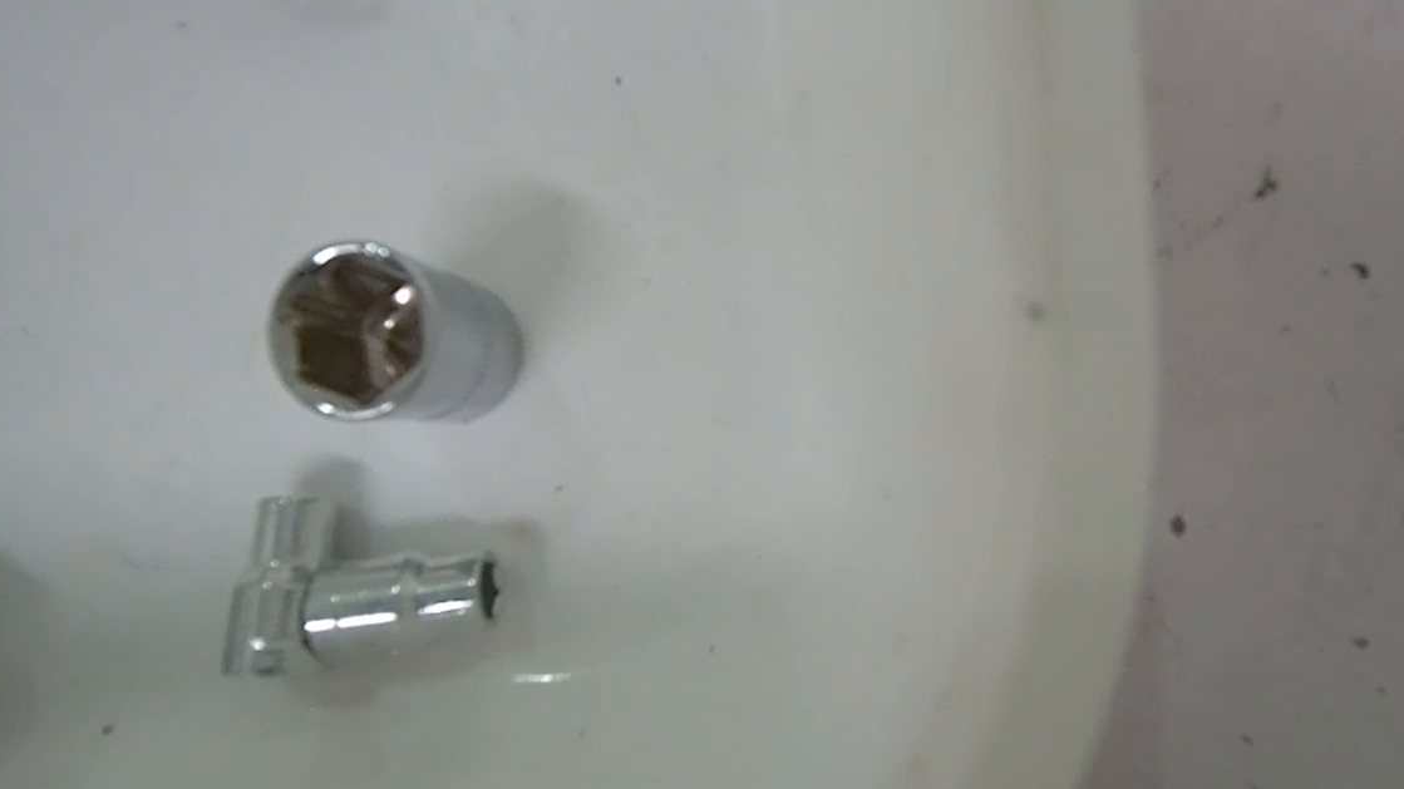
Let me know the length of the shiny socket near (393, 341). (Unit: inches) Answer: 1.0 in
